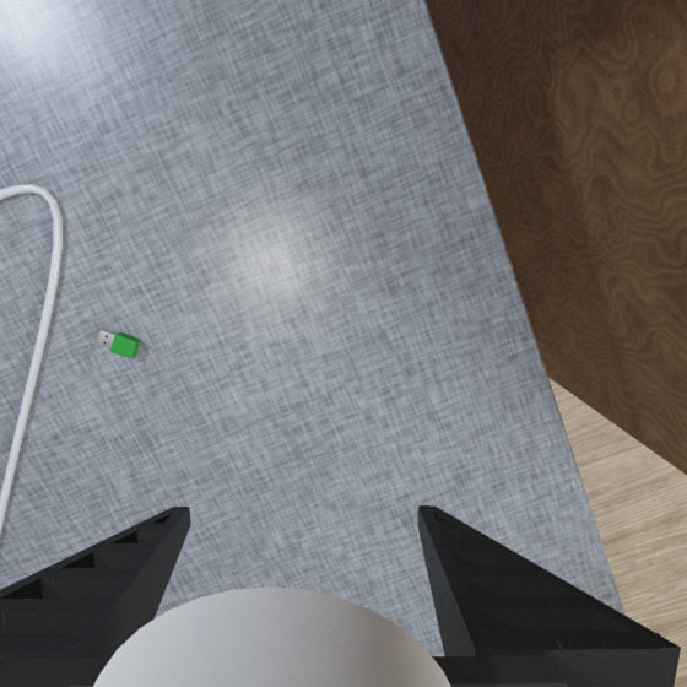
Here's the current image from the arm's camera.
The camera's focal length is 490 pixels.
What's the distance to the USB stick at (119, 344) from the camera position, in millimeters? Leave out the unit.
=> 376
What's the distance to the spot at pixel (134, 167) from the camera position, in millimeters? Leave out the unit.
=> 357
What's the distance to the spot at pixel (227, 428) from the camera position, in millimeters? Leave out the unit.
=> 404
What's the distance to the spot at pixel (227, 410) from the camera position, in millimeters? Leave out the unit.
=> 401
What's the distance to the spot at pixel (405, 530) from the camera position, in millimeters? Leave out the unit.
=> 428
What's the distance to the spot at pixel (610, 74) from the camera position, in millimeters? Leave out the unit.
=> 506
